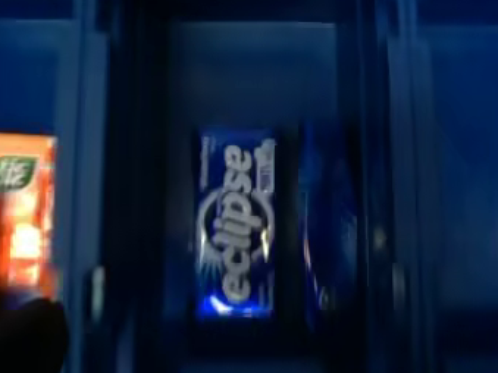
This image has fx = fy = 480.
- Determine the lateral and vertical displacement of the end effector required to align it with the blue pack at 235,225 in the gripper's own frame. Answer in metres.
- 0.026 meters left; 0.041 meters down.
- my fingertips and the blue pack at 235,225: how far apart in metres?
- Roughly 0.094 meters.
